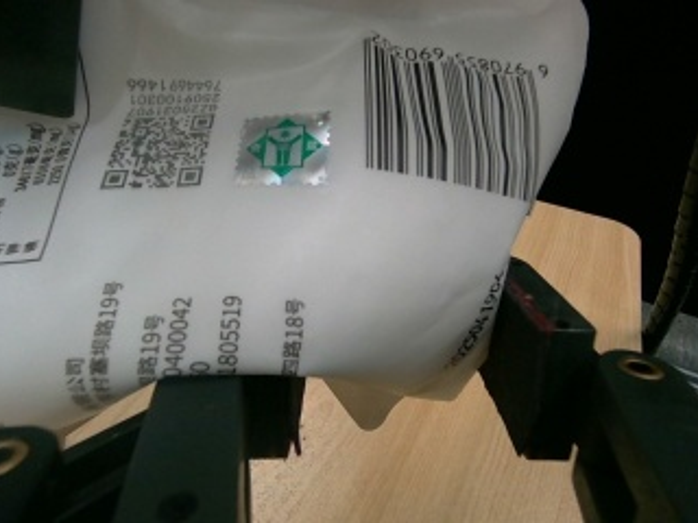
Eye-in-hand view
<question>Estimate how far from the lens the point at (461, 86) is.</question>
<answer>77 millimetres.</answer>
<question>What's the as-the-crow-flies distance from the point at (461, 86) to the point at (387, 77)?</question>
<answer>12 millimetres.</answer>
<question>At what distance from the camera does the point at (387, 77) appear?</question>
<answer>76 millimetres.</answer>
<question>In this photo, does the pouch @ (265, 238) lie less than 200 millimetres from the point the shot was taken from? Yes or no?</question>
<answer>Yes.</answer>
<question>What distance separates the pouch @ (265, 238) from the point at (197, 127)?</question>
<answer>23 millimetres.</answer>
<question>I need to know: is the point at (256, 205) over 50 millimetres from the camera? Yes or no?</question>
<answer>Yes.</answer>
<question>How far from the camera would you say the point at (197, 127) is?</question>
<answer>77 millimetres.</answer>
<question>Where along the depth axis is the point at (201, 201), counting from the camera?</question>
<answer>72 millimetres.</answer>
